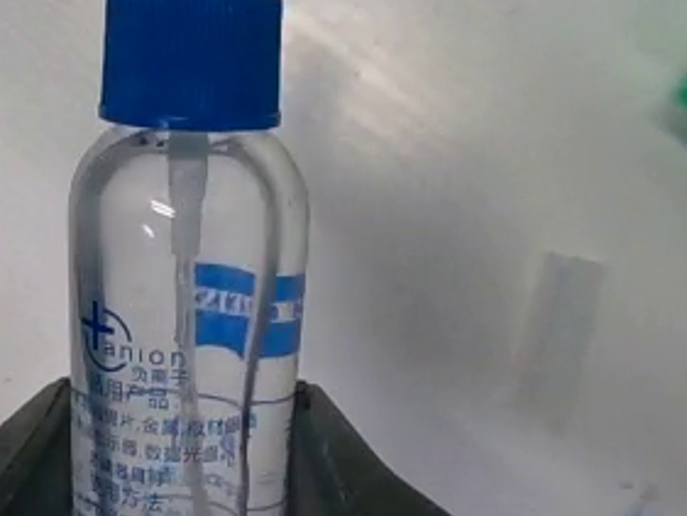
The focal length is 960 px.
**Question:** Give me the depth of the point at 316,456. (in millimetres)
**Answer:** 112 mm

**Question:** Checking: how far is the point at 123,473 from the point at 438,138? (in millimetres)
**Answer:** 146 mm

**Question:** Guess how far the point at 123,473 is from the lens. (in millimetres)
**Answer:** 119 mm

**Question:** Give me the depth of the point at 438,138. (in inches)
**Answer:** 9.6 in

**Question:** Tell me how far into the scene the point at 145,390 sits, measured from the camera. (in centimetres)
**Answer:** 11.7 cm

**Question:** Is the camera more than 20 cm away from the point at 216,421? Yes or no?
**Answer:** No

